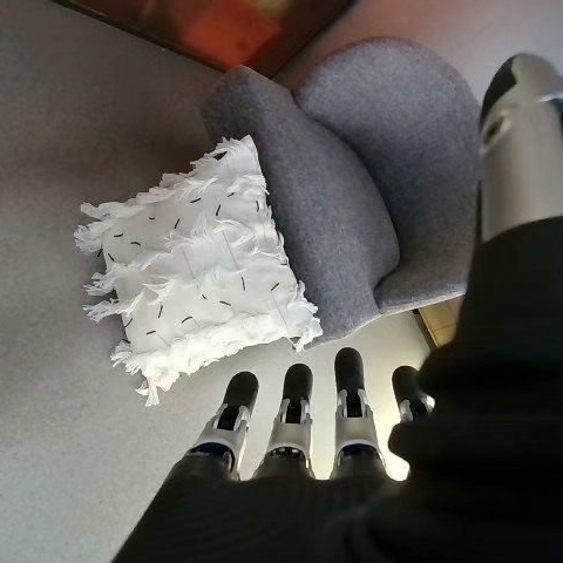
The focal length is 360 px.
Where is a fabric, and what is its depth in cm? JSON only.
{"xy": [201, 276], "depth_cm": 66.6}
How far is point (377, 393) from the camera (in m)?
1.55
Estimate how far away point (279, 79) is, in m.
1.72
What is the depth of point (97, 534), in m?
0.62
